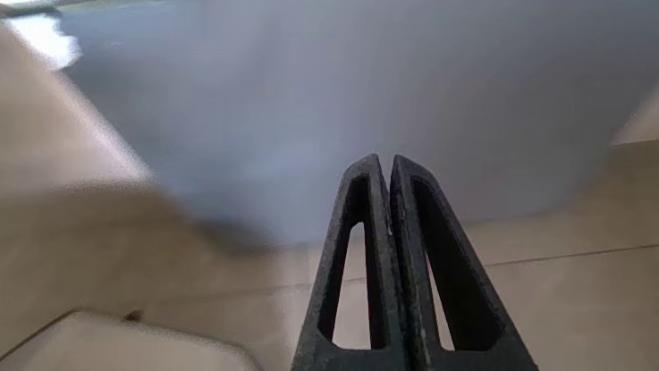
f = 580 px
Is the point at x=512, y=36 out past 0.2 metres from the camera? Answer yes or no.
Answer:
yes
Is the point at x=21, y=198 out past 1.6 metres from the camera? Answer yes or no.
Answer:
no
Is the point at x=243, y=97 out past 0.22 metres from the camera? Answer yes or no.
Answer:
yes
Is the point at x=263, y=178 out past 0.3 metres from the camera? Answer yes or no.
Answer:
yes
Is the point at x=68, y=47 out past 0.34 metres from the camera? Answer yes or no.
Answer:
yes
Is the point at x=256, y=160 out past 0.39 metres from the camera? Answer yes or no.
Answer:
yes
